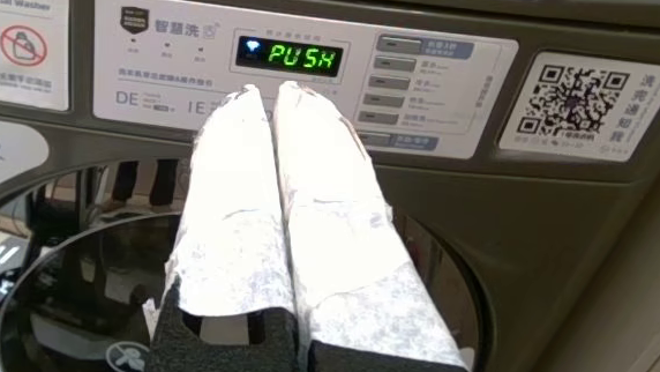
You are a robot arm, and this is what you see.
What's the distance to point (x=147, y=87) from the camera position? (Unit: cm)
51.3
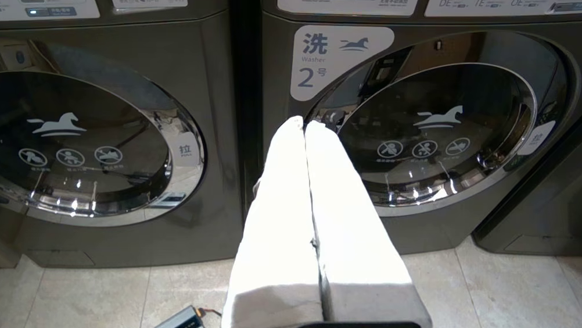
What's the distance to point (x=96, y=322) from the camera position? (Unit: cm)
107.8
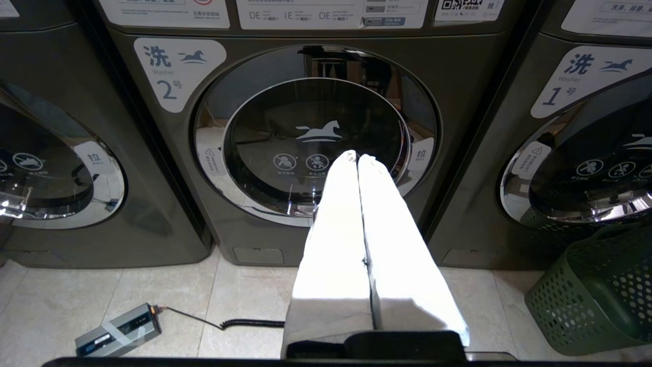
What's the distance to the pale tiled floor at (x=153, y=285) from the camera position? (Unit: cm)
115.2
